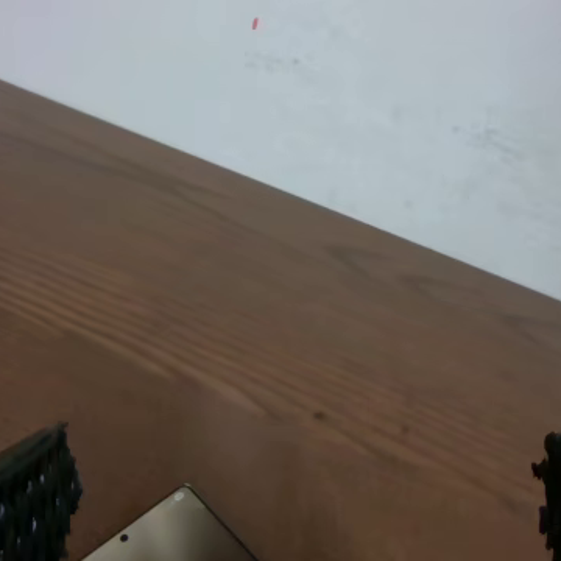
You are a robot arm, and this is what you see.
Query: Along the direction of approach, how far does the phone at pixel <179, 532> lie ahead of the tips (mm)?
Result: Around 93 mm
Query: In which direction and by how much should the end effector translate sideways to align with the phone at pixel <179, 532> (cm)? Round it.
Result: 7 cm left
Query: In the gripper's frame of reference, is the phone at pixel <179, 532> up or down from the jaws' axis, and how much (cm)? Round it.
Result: 14 cm down
